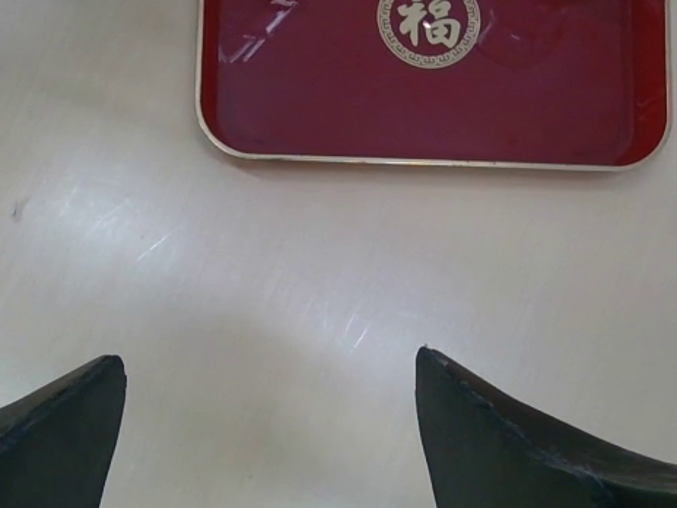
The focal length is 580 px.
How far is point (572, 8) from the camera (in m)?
0.30
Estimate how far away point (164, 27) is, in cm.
30.3
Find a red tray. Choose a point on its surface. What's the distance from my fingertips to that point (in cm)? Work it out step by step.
Where the fingertips would meet: pixel (268, 366), depth ≈ 14.9 cm
Red tray: pixel (530, 76), depth ≈ 30.2 cm
Forward = object depth − fingertip depth = 30.2 − 14.9 = 15.3 cm
Right of the fingertips ≈ 13.3 cm
Down from the fingertips ≈ -13.3 cm
Distance = √(forward² + right² + down²) = √(15.3² + 13.3² + (-13.3)²) = 24.2 cm
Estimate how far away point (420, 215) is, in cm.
29.8
